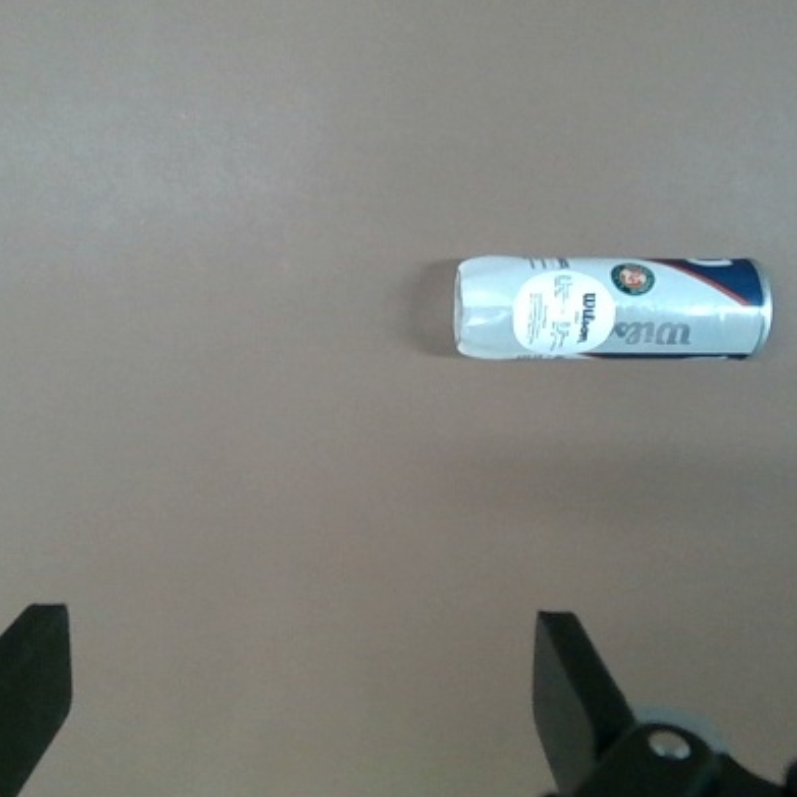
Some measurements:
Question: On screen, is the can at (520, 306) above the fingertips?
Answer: Yes.

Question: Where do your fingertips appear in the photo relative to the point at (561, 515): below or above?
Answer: Below.

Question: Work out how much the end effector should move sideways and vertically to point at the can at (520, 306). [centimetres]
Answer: 12.5cm right / 6.3cm up.

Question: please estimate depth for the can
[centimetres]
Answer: 54.4cm.

